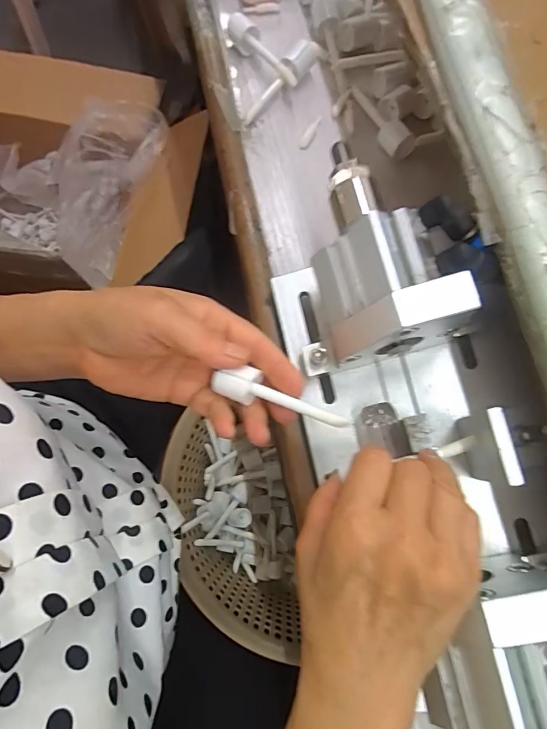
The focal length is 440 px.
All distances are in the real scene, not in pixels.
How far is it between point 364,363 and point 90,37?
67.22 inches

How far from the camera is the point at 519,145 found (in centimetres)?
22.0

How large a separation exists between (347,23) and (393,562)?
0.404 meters

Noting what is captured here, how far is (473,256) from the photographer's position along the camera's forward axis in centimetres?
22.0

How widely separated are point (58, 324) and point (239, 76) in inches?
10.67

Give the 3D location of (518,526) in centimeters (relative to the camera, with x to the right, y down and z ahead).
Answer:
(14.3, 9.5, 24.9)

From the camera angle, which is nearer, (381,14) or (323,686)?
(323,686)

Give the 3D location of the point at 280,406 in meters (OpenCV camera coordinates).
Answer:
(0.004, 0.024, 0.241)

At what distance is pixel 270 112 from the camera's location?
0.370 m

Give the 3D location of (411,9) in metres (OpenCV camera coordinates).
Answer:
(0.079, -0.200, 0.266)

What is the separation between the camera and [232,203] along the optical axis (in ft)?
1.111

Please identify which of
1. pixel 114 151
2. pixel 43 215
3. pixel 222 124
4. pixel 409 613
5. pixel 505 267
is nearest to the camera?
pixel 409 613

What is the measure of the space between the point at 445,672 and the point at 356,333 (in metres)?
0.177

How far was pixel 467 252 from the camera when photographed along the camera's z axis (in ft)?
0.718

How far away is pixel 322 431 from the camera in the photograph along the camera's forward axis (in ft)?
0.907

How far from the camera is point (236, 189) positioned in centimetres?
34.0

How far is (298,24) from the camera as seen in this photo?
399 mm

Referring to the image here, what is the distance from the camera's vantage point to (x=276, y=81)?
1.194 feet

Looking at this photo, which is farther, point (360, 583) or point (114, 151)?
point (114, 151)

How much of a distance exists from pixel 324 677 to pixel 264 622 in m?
0.284

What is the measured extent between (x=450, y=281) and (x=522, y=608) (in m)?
0.151

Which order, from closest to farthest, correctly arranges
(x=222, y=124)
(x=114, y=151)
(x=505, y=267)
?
(x=505, y=267), (x=222, y=124), (x=114, y=151)

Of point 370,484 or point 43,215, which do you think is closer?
point 370,484
